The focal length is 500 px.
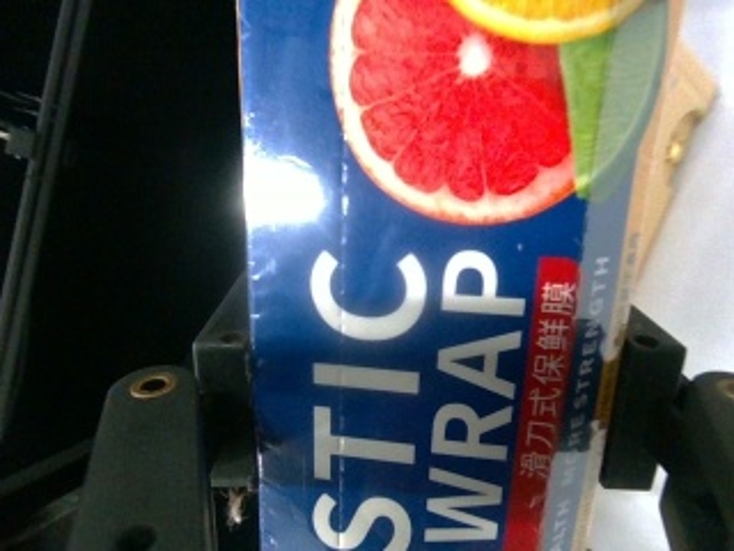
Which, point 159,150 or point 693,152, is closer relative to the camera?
point 693,152

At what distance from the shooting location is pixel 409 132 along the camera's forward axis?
0.204ft

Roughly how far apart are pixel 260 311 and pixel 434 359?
0.085ft

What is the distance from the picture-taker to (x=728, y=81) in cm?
30.3

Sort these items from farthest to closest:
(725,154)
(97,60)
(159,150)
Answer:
(159,150) > (97,60) > (725,154)

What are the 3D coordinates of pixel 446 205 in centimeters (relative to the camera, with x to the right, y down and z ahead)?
(1.0, -0.9, 6.4)

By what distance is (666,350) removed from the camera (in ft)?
0.245

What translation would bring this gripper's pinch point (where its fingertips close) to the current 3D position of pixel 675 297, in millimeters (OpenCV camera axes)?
(182, 7, 194)

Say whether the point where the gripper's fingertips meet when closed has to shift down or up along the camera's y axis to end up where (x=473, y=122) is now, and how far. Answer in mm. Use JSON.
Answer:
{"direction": "up", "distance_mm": 25}

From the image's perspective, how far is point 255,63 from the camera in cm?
6.2

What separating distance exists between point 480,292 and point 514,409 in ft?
0.061

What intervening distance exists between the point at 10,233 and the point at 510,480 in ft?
3.282

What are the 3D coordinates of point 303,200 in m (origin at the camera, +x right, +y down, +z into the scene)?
(-0.008, -0.010, 0.067)

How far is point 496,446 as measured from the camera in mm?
73

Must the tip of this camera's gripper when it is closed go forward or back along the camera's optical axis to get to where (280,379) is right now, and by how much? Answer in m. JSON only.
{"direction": "back", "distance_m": 0.038}

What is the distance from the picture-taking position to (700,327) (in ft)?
0.958

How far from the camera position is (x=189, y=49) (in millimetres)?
944

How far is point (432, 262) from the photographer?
6.7 cm

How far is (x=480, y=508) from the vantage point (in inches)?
3.01

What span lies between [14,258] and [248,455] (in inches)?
38.01

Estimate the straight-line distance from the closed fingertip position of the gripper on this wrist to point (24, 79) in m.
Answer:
0.943

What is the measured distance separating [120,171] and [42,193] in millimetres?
138

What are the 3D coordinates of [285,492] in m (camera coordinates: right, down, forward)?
(-0.013, 0.035, 0.080)

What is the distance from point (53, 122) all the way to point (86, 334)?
1.314 ft

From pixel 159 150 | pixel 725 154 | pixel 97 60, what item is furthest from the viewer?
pixel 159 150

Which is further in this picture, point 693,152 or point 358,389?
point 693,152

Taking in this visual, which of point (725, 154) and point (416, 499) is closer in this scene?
point (416, 499)
